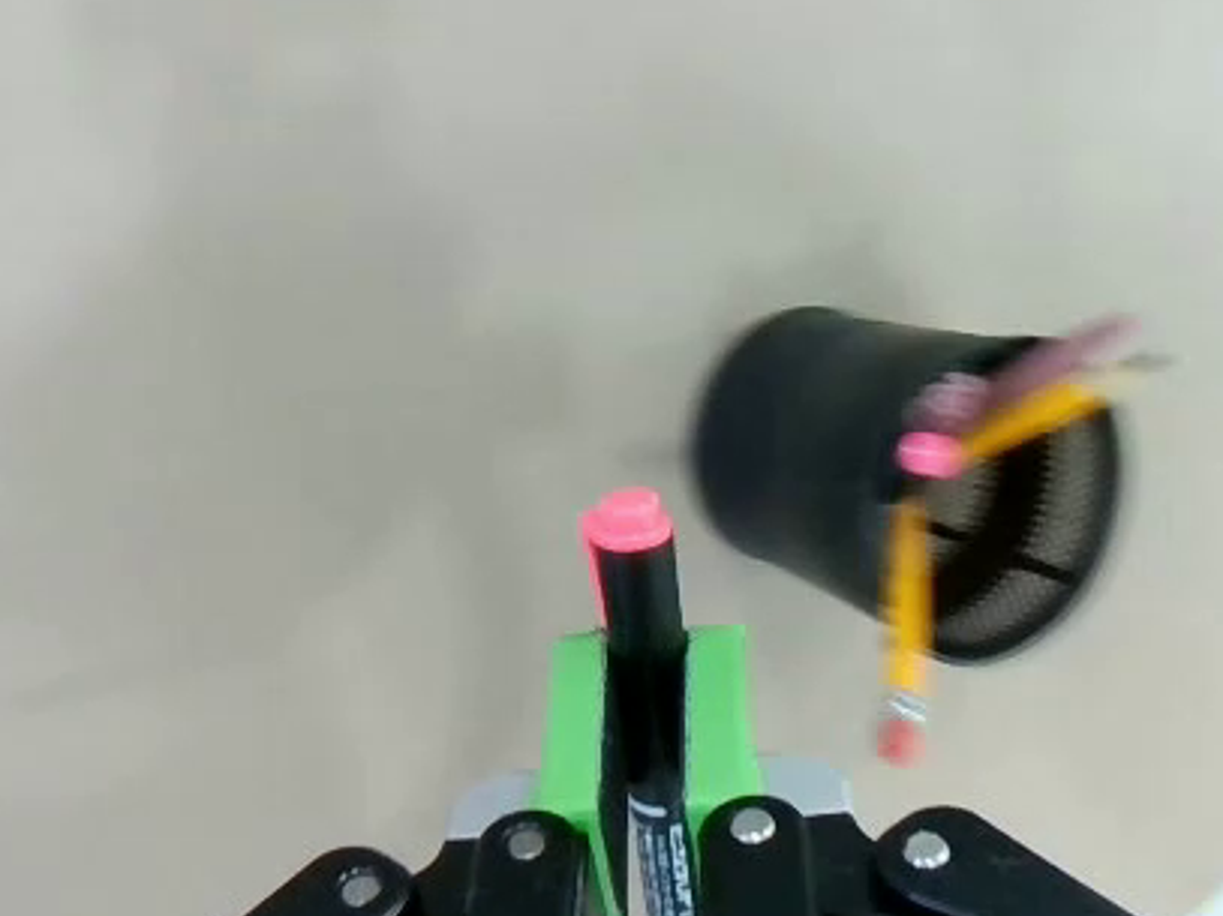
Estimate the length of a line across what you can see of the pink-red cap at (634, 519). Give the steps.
Physical size ≈ 1.2 cm
Endpoints: (581, 519), (671, 519)
Size in the image = 671 - 581 = 90 px
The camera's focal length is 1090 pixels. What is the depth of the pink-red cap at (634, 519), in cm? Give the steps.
Depth = focal length * physical size / size in the image = 1090 * 1.2 / 90 = 14.5 cm
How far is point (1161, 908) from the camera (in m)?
0.472
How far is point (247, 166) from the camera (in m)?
0.267
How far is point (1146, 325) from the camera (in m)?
0.393
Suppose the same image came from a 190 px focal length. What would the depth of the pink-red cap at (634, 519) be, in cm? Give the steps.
Depth = focal length * physical size / size in the image = 190 * 1.2 / 90 = 2.5 cm
